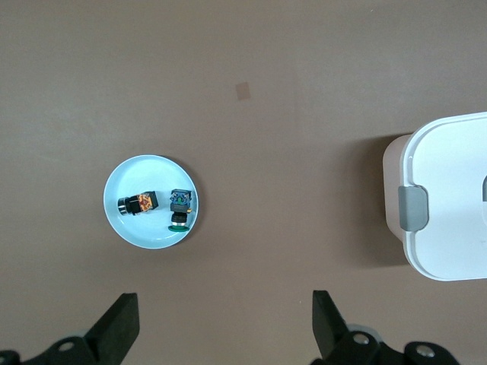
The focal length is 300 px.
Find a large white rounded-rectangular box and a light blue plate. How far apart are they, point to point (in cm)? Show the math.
Large white rounded-rectangular box: at (435, 166), depth: about 39.5 cm
Light blue plate: at (146, 172), depth: about 57.4 cm
Gap across the image: about 45.0 cm
Depth gap = 57.4 - 39.5 = 17.9 cm
Distance = sqrt(gap across the image^2 + depth gap^2) = sqrt(45.0^2 + 17.9^2) = 48.4 cm
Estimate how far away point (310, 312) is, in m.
0.601
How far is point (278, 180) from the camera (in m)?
0.565
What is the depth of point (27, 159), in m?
0.583
